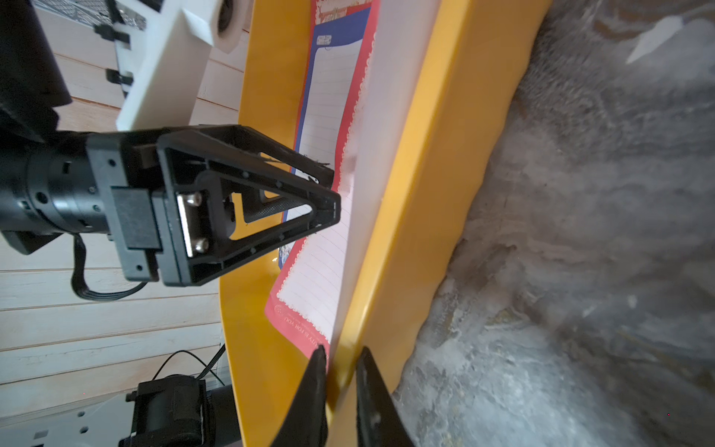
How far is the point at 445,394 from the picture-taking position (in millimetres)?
129

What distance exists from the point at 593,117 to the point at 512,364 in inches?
3.73

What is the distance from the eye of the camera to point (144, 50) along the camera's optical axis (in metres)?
0.117

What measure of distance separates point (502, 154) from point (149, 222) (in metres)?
0.158

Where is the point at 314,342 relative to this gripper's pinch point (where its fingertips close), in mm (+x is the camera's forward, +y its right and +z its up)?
(89, -22, -33)

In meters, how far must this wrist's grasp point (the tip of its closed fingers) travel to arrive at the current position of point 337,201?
0.070

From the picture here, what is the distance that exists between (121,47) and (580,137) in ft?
0.662

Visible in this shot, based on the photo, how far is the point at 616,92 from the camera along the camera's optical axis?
0.085 m

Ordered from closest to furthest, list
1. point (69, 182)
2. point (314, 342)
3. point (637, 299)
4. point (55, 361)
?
point (637, 299), point (69, 182), point (314, 342), point (55, 361)

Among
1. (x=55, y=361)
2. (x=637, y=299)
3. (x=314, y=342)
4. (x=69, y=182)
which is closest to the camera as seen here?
(x=637, y=299)

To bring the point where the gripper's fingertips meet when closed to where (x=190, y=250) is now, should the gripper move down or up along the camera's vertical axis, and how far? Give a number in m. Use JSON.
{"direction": "up", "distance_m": 0.038}

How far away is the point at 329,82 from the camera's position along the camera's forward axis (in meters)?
0.223

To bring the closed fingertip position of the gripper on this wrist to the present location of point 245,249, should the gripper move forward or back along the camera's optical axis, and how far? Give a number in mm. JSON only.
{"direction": "forward", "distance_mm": 28}

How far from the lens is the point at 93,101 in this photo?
38.6 cm

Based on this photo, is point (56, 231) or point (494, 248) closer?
point (494, 248)

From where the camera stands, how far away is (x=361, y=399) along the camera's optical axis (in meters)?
0.070

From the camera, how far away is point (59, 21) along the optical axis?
1.129 feet

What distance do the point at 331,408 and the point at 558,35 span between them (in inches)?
6.23

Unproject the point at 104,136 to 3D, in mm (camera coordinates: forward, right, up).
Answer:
(100, -96, 31)

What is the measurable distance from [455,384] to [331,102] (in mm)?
208

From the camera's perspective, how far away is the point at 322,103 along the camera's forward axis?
231 millimetres

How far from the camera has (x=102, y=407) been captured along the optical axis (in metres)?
0.246

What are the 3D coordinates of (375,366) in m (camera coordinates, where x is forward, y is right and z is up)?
(0.081, 0.010, -0.044)

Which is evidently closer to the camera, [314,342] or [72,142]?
[72,142]

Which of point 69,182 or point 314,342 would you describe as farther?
point 314,342

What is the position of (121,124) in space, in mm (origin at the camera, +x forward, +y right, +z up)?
(111, -99, 40)

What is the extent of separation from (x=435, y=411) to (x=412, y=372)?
2.0 centimetres
